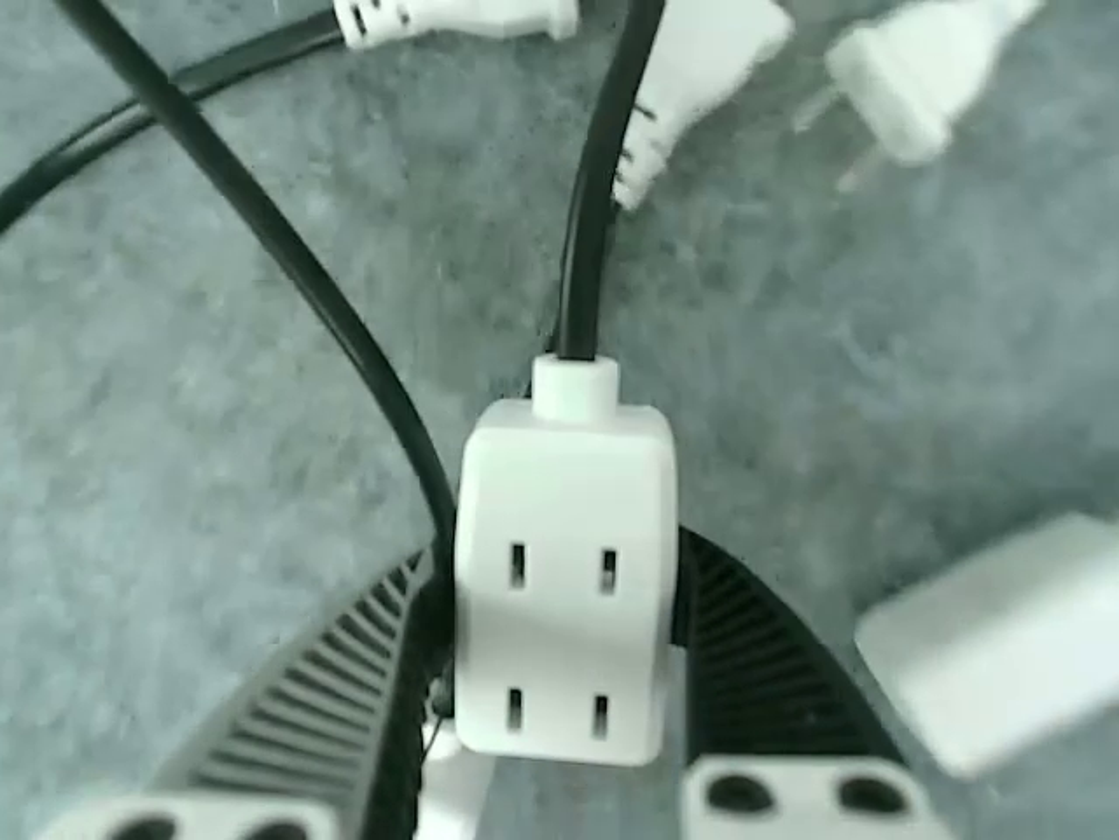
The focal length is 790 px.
[INFO] required jaw opening for the held socket: 0.031 meters
[INFO] max dimension of the held socket: 0.056 meters
[INFO] depth reading for the held socket: 0.108 meters
